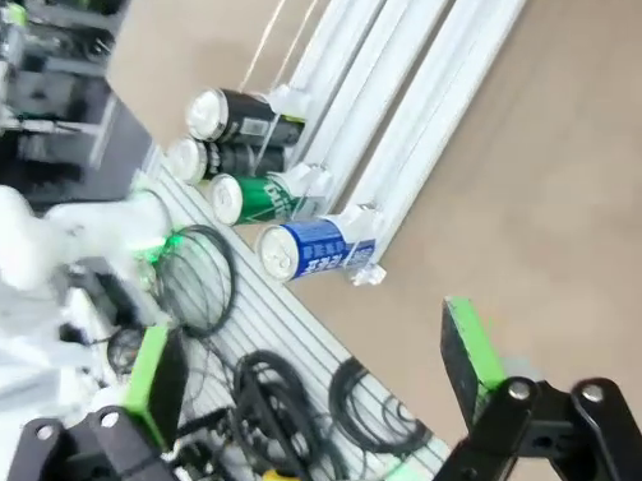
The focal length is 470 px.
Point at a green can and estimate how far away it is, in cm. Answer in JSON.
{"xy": [239, 199], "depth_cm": 43.4}
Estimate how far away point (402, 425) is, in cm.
64.8
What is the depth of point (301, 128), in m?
0.545
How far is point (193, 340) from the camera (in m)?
0.928
